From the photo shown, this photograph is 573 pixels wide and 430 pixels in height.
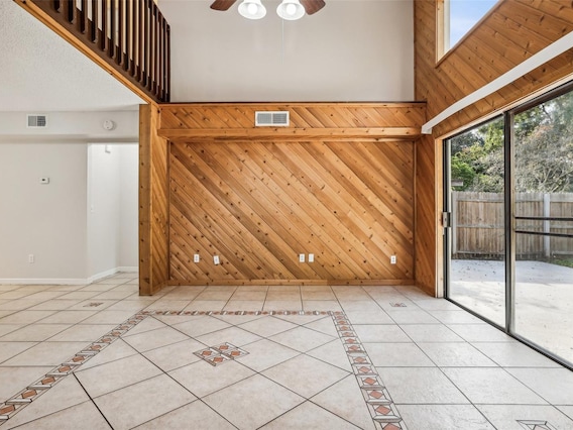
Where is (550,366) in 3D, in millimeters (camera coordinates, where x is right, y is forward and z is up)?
(2014, 2300, -1159)

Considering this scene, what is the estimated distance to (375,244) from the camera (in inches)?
189

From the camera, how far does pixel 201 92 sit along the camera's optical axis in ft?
15.6

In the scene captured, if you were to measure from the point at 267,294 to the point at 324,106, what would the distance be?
9.39ft

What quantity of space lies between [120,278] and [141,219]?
1.83 meters

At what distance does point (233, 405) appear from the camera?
1.83 m

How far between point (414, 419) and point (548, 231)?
1.99 m

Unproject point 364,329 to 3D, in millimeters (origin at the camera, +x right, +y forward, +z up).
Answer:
(787, 3020, -1153)

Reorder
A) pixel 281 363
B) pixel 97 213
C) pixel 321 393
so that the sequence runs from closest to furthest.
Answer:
pixel 321 393 → pixel 281 363 → pixel 97 213

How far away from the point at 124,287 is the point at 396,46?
5.75 metres

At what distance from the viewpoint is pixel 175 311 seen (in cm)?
357

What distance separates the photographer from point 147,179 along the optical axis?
13.8ft

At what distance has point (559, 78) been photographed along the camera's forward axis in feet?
7.22

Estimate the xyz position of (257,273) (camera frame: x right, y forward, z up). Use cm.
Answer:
(-47, 486, -94)

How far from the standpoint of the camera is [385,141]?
4.76 metres

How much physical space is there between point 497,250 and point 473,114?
4.91ft

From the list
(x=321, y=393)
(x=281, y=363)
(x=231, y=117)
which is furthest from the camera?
(x=231, y=117)

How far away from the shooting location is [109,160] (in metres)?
5.62

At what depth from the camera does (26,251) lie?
4.92 metres

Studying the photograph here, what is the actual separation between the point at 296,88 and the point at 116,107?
8.92 feet

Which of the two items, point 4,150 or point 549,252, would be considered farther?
point 4,150

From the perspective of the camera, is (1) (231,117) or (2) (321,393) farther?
(1) (231,117)

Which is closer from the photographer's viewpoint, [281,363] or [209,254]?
[281,363]
